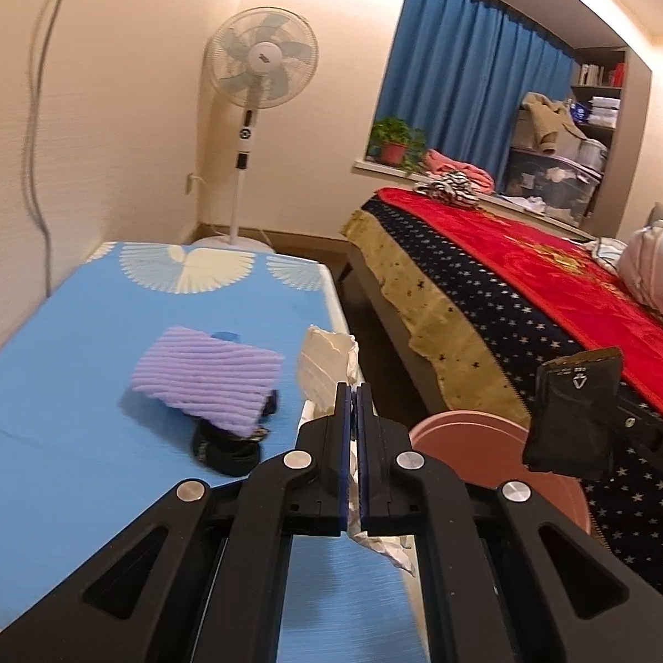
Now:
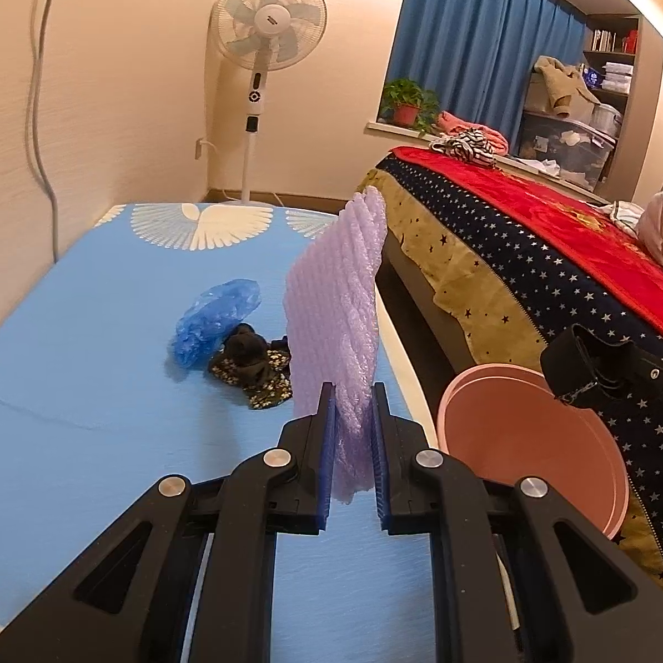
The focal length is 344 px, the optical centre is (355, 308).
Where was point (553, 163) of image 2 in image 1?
[538, 200]
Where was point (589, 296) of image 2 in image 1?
[555, 344]
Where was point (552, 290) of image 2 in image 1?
[520, 337]
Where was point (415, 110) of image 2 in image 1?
[402, 149]
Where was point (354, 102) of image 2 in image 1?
[342, 141]
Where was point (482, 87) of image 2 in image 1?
[469, 125]
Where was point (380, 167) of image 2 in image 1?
[364, 209]
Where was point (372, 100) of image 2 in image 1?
[360, 139]
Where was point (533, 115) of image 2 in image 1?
[519, 152]
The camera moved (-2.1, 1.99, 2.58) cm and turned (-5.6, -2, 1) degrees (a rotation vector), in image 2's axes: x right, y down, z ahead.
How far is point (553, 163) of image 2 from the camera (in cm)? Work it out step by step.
In image 1: (538, 200)
Lens distortion: too large to triangulate
Depth ≈ 188.6 cm
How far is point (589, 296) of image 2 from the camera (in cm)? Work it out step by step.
In image 1: (555, 344)
Lens distortion: too large to triangulate
Depth ≈ 36.8 cm
